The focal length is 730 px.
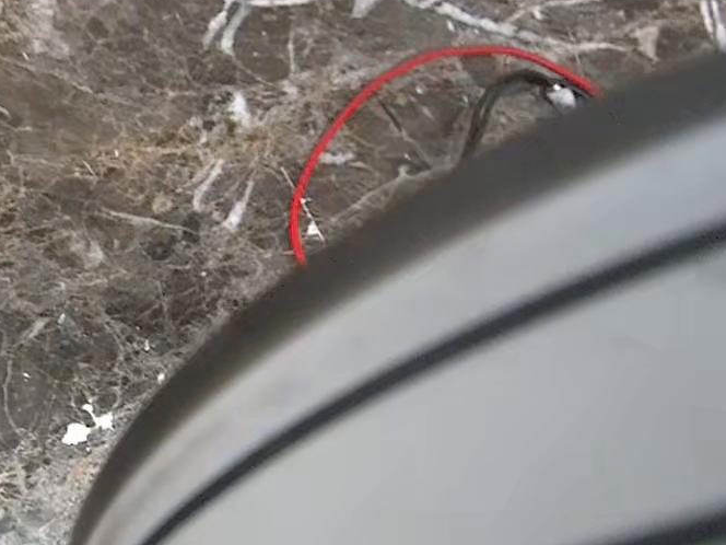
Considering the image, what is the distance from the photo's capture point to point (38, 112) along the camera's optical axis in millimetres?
287

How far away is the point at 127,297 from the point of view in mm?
291

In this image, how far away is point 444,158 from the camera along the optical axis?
36.2cm

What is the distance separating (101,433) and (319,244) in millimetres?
121

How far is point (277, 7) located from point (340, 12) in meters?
0.029

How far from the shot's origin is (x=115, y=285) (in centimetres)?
29.0

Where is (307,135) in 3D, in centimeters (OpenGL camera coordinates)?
(-2.6, 5.6, -33.6)

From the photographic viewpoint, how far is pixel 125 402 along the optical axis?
28.5 centimetres

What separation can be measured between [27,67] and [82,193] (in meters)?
0.057

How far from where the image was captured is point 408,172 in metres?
0.353

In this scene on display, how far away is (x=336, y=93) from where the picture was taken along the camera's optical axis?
13.57 inches

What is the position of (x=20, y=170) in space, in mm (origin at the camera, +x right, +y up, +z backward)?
(-138, 41, -280)

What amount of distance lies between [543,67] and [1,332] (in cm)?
27.0

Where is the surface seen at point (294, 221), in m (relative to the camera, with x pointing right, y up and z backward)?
(-0.030, 0.020, -0.326)

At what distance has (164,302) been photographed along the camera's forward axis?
0.298 meters

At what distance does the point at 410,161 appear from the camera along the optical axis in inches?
13.95
